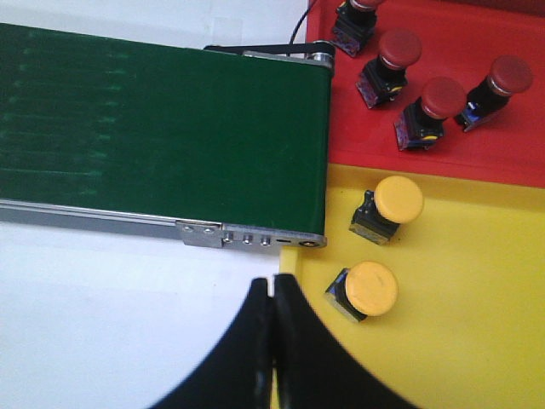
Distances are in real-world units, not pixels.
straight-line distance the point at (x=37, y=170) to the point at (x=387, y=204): 260 mm.
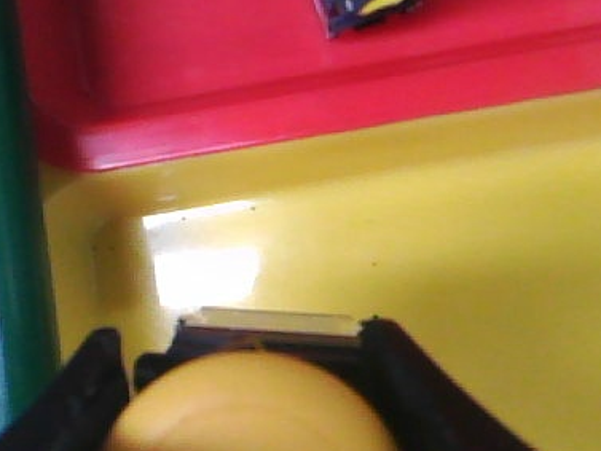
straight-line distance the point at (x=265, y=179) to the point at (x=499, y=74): 75 mm.
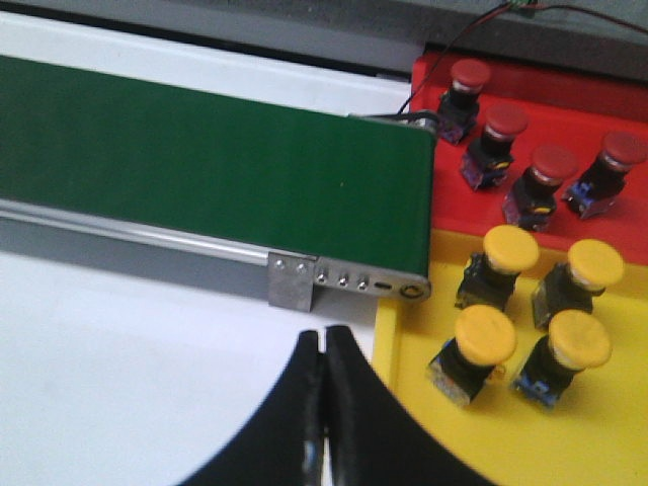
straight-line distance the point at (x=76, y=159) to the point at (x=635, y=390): 449 mm.
